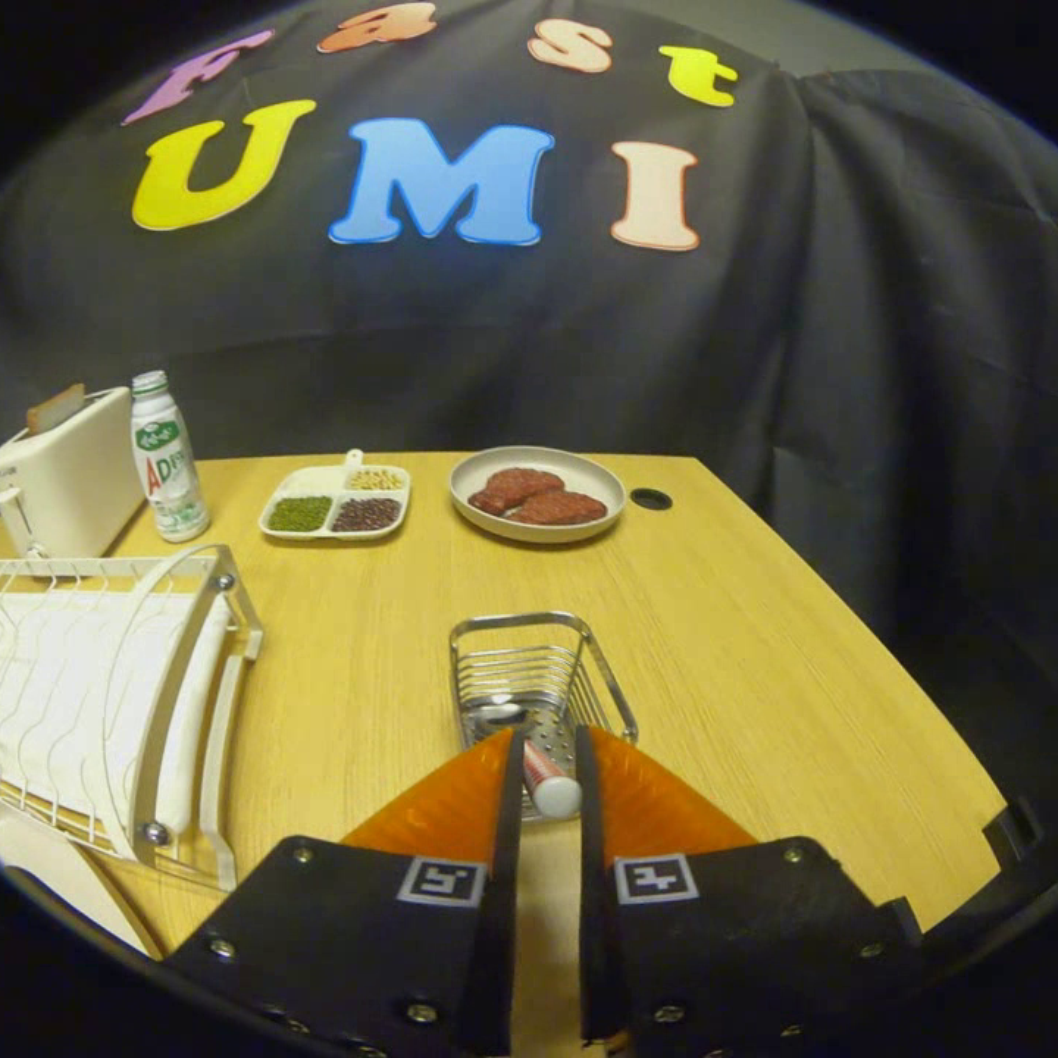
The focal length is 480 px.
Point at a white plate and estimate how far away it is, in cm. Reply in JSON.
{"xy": [587, 479], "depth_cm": 55.2}
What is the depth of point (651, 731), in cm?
27.3
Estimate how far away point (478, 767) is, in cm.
11.6
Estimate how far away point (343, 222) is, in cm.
52.1
